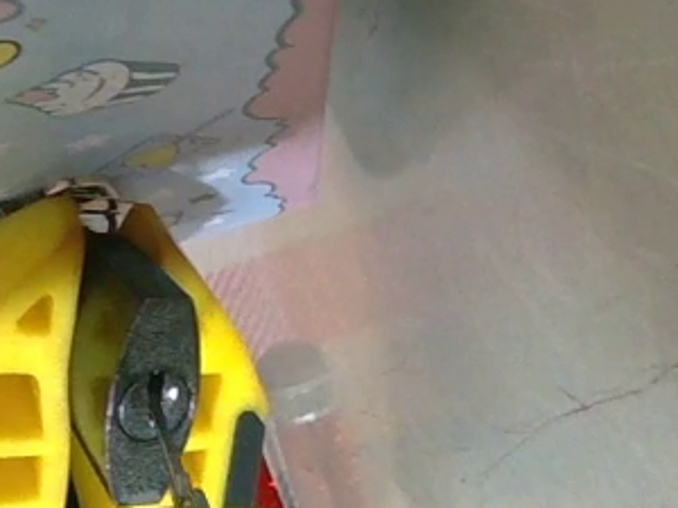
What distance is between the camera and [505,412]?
184 mm

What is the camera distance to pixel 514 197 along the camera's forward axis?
15.0 cm

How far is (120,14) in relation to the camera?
3.33 inches

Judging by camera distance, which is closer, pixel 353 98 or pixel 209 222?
pixel 209 222

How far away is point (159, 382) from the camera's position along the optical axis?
120mm

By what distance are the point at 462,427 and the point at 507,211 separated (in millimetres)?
74

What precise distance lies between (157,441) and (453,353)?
0.299 feet

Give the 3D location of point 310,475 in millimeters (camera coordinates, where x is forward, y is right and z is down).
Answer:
(441, -15, 108)

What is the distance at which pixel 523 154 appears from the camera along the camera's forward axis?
14.2 cm

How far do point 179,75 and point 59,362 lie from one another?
2.00 inches

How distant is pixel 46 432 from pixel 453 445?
0.117 m

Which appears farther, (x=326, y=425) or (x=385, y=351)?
(x=326, y=425)

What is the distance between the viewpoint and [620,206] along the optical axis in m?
0.123

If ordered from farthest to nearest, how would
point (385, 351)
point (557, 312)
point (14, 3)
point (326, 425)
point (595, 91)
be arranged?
point (326, 425), point (385, 351), point (557, 312), point (595, 91), point (14, 3)

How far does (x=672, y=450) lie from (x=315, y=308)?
185mm

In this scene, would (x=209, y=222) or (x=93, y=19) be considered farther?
(x=209, y=222)

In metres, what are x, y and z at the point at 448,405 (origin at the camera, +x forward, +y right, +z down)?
(0.213, 0.025, 0.035)

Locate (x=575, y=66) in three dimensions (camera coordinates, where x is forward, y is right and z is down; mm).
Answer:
(121, 30, -25)

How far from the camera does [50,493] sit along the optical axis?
134 mm

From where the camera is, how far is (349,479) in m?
0.351

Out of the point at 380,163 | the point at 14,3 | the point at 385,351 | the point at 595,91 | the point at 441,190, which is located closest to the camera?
the point at 14,3

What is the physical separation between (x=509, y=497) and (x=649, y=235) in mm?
94

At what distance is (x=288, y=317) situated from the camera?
360mm
